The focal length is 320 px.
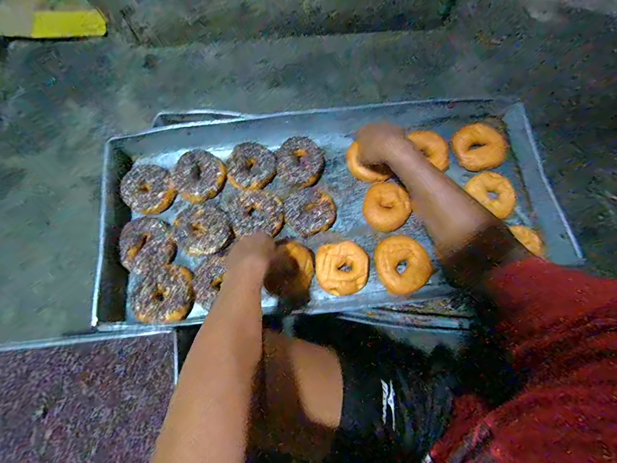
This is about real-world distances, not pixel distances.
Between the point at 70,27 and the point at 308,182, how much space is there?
4.361ft

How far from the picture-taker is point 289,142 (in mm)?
643

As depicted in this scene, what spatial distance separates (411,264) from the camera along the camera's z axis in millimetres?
585

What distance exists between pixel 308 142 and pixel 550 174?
45.9cm

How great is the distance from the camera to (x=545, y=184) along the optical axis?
60.3cm

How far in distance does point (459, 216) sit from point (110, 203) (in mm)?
605

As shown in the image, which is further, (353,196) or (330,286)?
(353,196)

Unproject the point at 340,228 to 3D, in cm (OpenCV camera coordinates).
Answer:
(6.3, -0.6, 63.7)

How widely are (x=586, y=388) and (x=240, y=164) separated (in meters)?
0.619

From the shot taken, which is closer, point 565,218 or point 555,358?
point 555,358

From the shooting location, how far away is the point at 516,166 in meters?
0.649

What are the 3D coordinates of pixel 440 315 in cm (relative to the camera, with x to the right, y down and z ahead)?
(20.8, 13.3, 50.5)

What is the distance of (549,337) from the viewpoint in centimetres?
42.7

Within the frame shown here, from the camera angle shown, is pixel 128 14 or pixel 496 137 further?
pixel 128 14

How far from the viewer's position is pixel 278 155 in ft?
2.109

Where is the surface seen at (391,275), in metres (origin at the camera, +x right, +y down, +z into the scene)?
(0.148, 0.078, 0.572)

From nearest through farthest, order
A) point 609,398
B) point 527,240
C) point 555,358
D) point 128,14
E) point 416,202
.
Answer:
point 609,398
point 555,358
point 416,202
point 527,240
point 128,14

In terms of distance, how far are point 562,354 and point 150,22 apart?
51.28 inches

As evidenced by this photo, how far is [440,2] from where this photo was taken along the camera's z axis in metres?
0.522

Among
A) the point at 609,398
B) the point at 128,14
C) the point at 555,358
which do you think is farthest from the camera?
the point at 128,14

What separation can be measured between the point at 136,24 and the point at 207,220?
88.2cm

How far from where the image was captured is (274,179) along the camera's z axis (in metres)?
0.635

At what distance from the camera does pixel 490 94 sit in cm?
59.0
